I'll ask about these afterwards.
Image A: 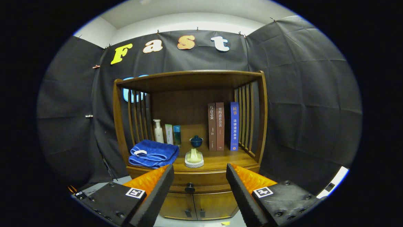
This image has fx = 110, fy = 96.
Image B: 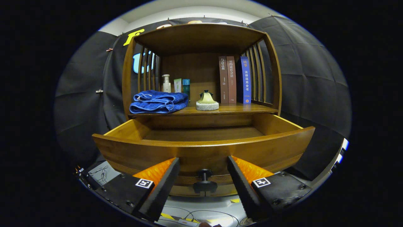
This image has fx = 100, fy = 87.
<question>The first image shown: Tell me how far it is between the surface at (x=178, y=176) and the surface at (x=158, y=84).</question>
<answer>~433mm</answer>
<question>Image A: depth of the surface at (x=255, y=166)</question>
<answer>Depth: 349mm.</answer>
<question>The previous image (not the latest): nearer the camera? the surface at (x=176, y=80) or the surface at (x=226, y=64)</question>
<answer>Closer: the surface at (x=176, y=80)</answer>
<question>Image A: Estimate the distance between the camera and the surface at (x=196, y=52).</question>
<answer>About 1093mm from the camera.</answer>
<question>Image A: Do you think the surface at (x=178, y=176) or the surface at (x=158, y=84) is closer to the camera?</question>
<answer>It looks like the surface at (x=178, y=176) is nearer.</answer>
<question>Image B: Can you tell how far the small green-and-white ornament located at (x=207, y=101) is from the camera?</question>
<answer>314mm, roughly.</answer>
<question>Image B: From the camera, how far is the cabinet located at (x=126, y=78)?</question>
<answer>Approximately 257mm.</answer>
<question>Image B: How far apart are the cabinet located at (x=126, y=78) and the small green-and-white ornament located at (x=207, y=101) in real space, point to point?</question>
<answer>It comes to 304mm.</answer>
